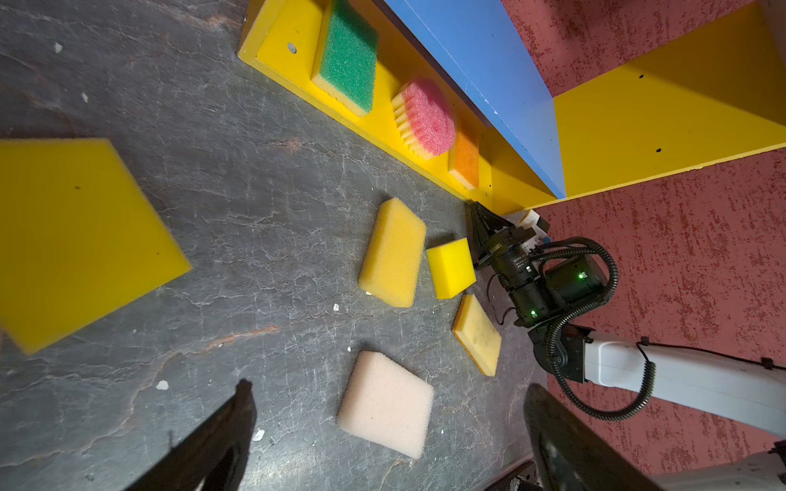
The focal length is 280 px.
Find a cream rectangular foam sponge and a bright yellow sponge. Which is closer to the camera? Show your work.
Cream rectangular foam sponge: at (386, 404), depth ≈ 28.2 cm
Bright yellow sponge: at (391, 264), depth ≈ 31.9 cm
Compare the depths: 28.2 < 31.9
Closer: cream rectangular foam sponge
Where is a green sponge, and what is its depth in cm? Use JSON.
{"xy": [345, 62], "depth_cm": 30.7}
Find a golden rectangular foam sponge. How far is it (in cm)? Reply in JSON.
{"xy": [88, 246], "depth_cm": 14.0}
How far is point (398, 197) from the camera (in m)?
0.39
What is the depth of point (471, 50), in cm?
28.1
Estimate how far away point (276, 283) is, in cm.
24.8
